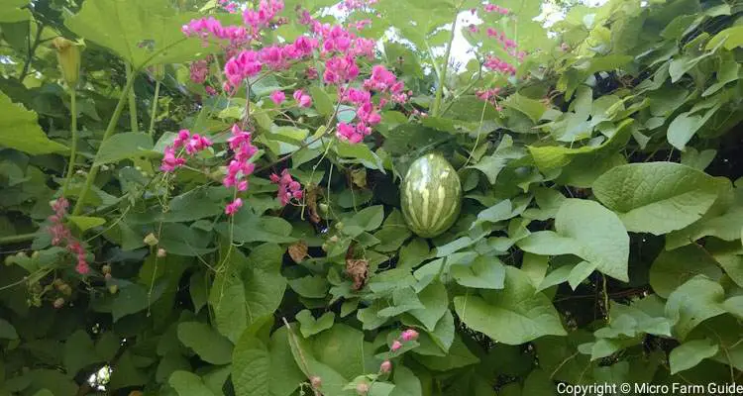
the flower bud at pixel 67,59 camera range:
654 mm
depth of the vine stem at pixel 104,139:
676 mm
the coral vine flower at pixel 66,235 to the striped green melon at pixel 431,196 straight line:
379 mm
distance camera to the coral vine flower at pixel 66,235:
659 mm
the green leaf at pixel 656,195 / the vine stem at pixel 104,139 distance:
542 mm
